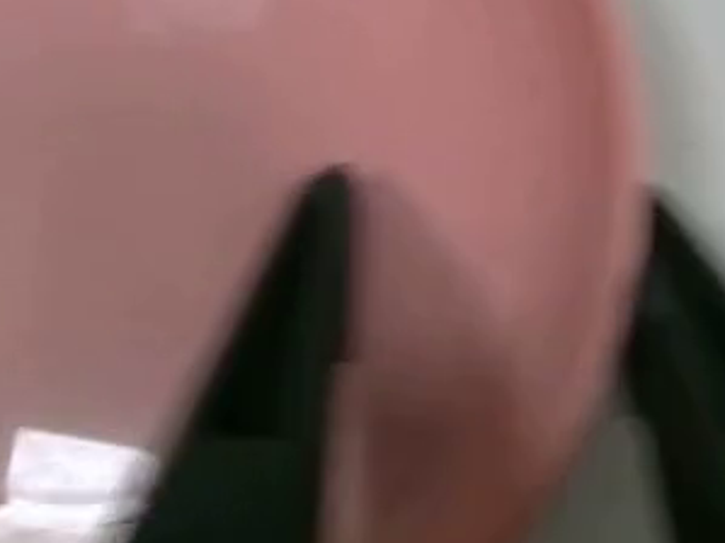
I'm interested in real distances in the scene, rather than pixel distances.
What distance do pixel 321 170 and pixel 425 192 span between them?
18 millimetres

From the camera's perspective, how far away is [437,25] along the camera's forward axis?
13.2 centimetres

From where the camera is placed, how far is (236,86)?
5.63 inches

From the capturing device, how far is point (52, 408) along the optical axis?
13.7 centimetres

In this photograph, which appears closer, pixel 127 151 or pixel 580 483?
pixel 580 483

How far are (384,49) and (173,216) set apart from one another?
0.048 metres

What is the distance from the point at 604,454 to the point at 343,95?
0.073m

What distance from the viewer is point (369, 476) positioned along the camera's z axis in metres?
0.120

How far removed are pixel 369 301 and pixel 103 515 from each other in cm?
5.3

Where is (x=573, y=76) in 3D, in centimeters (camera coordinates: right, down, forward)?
(3.3, -3.0, 11.9)

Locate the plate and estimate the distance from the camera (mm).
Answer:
(88, 151), 147 mm

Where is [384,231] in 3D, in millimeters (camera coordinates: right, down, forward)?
(4, -7, 132)

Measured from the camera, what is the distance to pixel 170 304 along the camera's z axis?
0.454 feet

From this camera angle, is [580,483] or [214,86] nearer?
[580,483]

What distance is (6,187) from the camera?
149 millimetres

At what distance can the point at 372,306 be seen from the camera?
12.9 cm

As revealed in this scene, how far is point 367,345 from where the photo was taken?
12.7 cm
